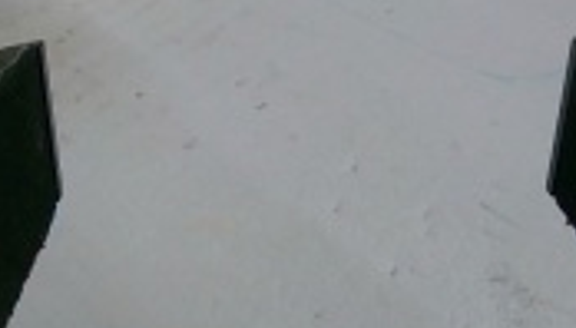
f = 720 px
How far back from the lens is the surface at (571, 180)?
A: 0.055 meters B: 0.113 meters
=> B
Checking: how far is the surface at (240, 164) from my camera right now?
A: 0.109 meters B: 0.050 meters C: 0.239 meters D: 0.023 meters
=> C
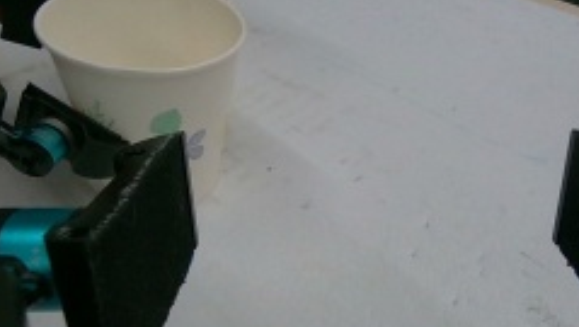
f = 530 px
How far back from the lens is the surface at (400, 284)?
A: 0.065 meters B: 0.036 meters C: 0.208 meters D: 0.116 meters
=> C
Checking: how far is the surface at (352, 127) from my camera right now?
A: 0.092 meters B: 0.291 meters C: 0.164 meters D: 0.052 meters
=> B
